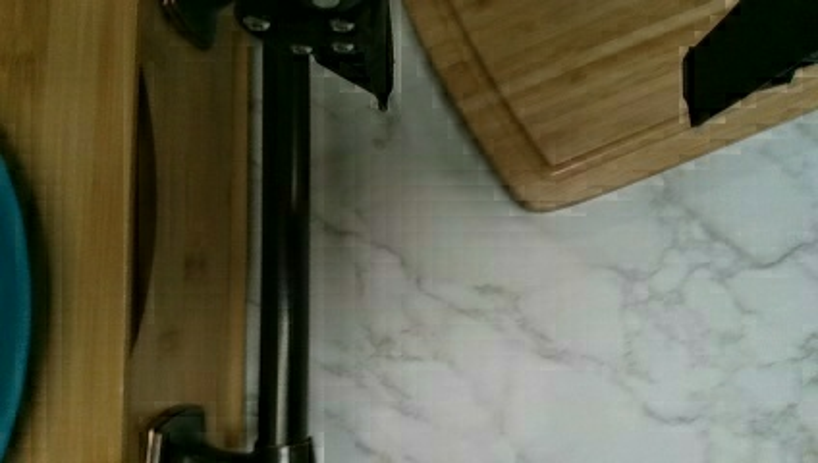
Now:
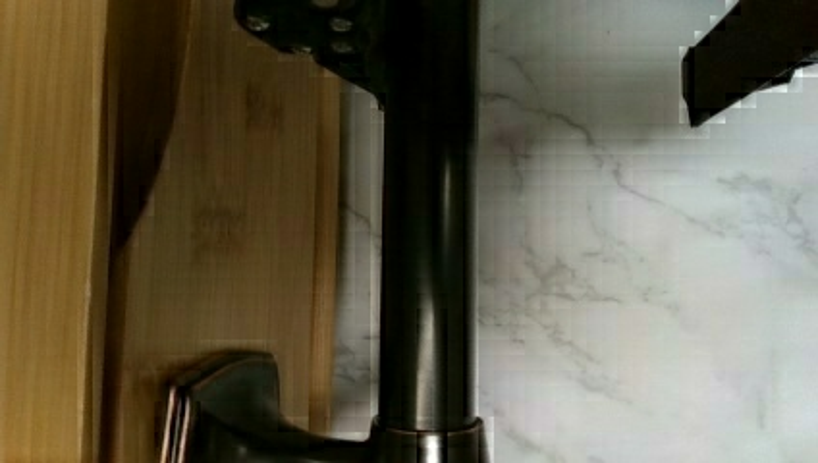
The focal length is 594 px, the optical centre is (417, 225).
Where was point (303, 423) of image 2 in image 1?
[221, 444]
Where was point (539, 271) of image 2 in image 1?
[374, 341]
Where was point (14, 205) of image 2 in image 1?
[85, 353]
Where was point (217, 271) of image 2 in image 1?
[173, 366]
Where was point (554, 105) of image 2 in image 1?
[382, 240]
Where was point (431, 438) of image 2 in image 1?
[283, 449]
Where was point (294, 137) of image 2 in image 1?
[217, 275]
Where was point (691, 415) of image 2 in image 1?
[461, 427]
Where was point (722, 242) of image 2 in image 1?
[477, 323]
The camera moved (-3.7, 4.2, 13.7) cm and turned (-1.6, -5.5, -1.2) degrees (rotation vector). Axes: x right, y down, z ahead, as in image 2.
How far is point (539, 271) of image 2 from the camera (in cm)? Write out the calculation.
Same point in image 1: (374, 341)
Lens distortion: small
Without the rotation = (374, 341) rotated by (1.6, 5.5, 1.2) degrees = (429, 323)
Parallax in x = 429 - 539 = -110 px
Pixels from centre = 429 - 417 = 12 px
Depth = (focal length * move right - pixels from centre * move ahead) / parallax = (594 * (-3.7) - 12 * 13.7) / (-110) = (-2197.8 - 164.4) / (-110) = -2362.2 / (-110) = 21.5 cm
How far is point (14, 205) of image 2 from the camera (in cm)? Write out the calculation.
Same point in image 1: (85, 353)
Lens distortion: small
Without the rotation = (85, 353) rotated by (1.6, 5.5, 1.2) degrees = (155, 324)
Parallax in x = 155 - 14 = 141 px
Pixels from centre = 155 - 417 = -262 px
Depth = (focal length * move right - pixels from centre * move ahead) / parallax = (594 * (-3.7) - (-262) * 13.7) / 141 = (-2197.8 - (-3589.4)) / 141 = 1391.6 / 141 = 9.9 cm
